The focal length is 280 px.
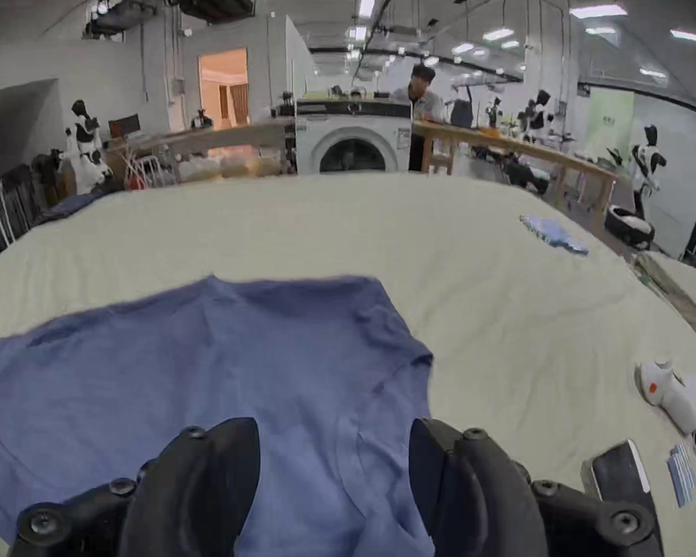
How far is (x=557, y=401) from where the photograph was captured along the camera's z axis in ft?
0.724

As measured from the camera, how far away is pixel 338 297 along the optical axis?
32.5 centimetres

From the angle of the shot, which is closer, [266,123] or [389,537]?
[389,537]

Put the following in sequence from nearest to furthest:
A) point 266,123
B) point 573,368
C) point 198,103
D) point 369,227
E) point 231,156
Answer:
point 573,368
point 369,227
point 266,123
point 231,156
point 198,103

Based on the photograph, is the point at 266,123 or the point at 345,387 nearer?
the point at 345,387

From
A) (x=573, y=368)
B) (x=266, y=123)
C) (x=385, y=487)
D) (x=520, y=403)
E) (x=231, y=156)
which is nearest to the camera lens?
(x=385, y=487)

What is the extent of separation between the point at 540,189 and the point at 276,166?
3756 mm

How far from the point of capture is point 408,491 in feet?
0.549

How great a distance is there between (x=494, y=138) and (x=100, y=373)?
176.2 centimetres

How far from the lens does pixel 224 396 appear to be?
0.754 ft

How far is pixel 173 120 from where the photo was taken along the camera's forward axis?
14.957 ft

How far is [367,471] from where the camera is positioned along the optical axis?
182mm

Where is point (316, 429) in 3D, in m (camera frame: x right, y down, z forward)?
(-0.025, 0.125, 0.210)

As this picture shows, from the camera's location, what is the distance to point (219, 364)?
259 millimetres

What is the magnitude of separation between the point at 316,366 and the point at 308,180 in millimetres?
713

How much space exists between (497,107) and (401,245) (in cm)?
677.1

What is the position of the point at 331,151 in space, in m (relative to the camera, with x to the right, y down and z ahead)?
(-0.079, -0.662, 1.370)

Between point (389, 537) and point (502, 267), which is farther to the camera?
point (502, 267)

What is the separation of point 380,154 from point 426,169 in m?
0.288

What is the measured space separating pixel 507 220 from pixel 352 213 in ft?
1.256

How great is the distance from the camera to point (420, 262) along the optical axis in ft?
1.402

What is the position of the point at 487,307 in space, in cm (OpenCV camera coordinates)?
(18.4, 3.6, 34.1)

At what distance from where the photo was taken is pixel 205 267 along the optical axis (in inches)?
16.03
